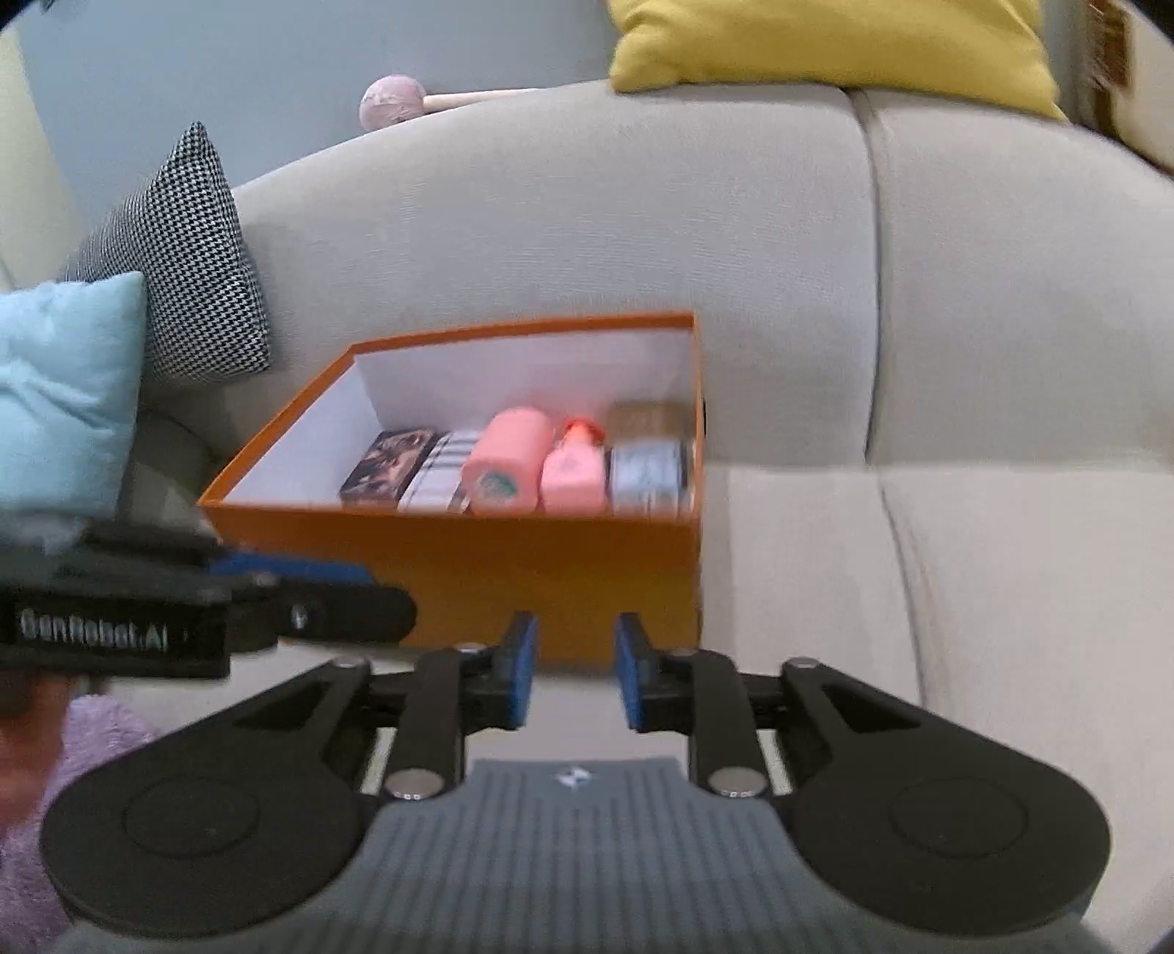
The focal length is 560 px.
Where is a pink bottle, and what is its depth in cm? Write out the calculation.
Position in the image: (577, 473)
Opposite edges: (542, 469), (605, 467)
Apparent size = sqrt((605 - 542)^2 + (469 - 467)^2) = 63 px
Actual size: about 4.2 cm
Distance from the camera = focal length * actual size / apparent size = 560 * 4.2 / 63 = 37.3 cm
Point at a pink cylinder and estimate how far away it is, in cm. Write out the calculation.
Position in the image: (509, 461)
Opposite edges: (472, 451), (542, 469)
Apparent size = sqrt((542 - 472)^2 + (469 - 451)^2) = 72 px
Actual size: about 4.9 cm
Distance from the camera = focal length * actual size / apparent size = 560 * 4.9 / 72 = 38.1 cm
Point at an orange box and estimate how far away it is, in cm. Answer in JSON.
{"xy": [513, 565], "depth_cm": 24.6}
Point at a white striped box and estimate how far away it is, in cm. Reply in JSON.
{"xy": [439, 481], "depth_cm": 41.2}
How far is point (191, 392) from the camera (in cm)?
50.8
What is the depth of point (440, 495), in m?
0.399
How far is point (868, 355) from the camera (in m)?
0.360
